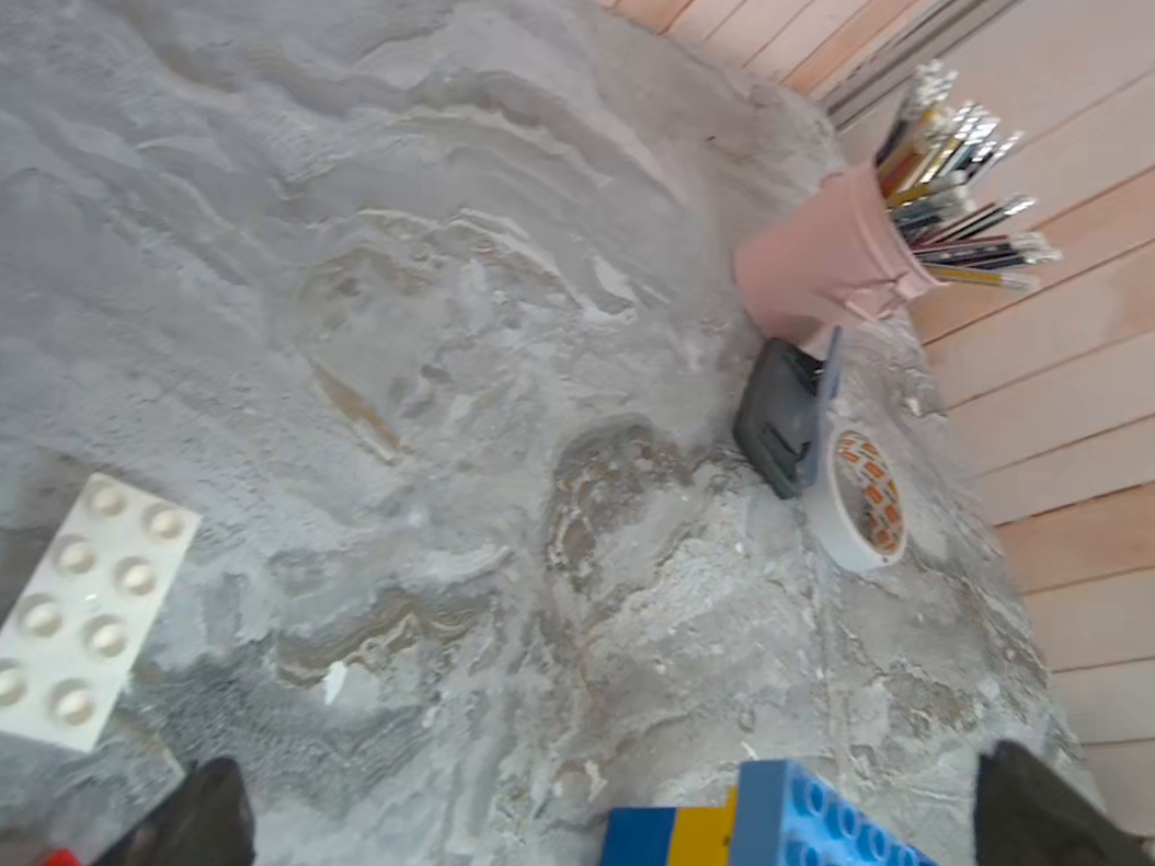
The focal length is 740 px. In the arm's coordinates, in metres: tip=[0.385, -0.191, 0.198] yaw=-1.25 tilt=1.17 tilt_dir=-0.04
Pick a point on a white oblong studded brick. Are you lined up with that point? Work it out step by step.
White oblong studded brick: at (52, 677)
Where the gripper would land if lowered straight down: (210, 831)
Gap right in the picture: about -0.051 m
Gap up in the picture: about 0.030 m
Picture right, in the arm's axes = (cos(yaw), sin(yaw)) = (cos(-1.25), sin(-1.25)) = (0.315, -0.949)
Picture up, in the arm's axes = (-sin(yaw), cos(yaw)) = (0.949, 0.315)
Move = gap right * picture right + gap up * picture up = -0.051 * (0.315, -0.949) + 0.030 * (0.949, 0.315) = (0.012, 0.058) m
Target = tip + move = (0.385, -0.191) + (0.012, 0.058) = (0.397, -0.133) m
Distance to move = sqrt(0.012^2 + 0.058^2) = 0.059 m
Lined up (within 0.02 m)? 0.059 >= 0.02, so no
